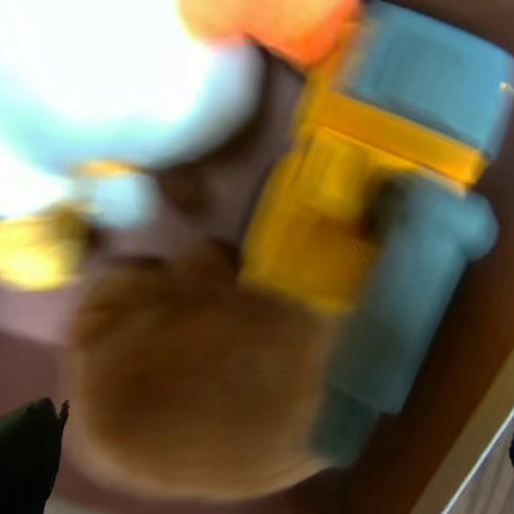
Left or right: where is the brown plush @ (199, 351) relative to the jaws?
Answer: left
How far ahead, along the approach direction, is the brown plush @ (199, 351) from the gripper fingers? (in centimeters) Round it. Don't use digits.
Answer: five centimetres
